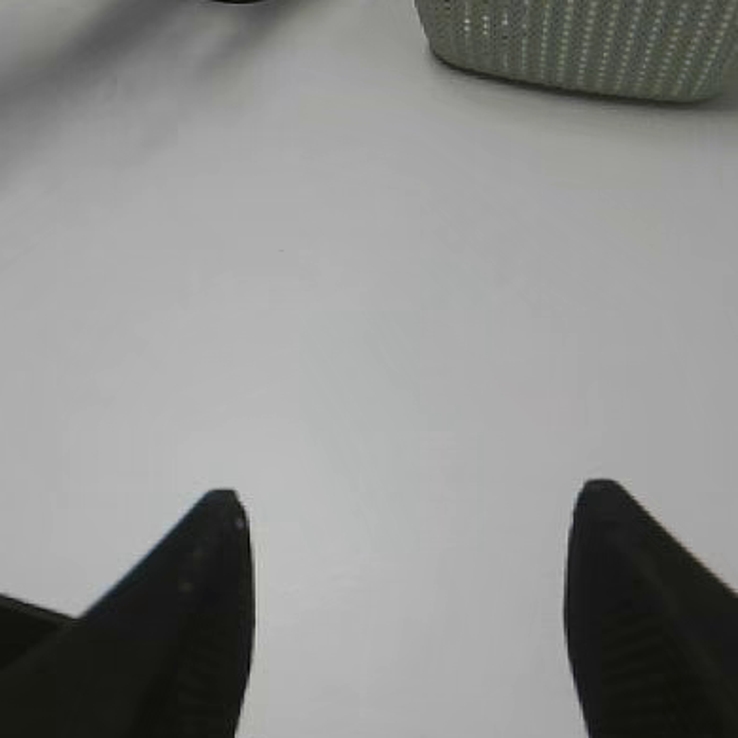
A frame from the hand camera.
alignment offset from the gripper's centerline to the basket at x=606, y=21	right: 10.4 centimetres; up: 3.7 centimetres
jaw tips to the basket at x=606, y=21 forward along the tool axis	39.5 centimetres
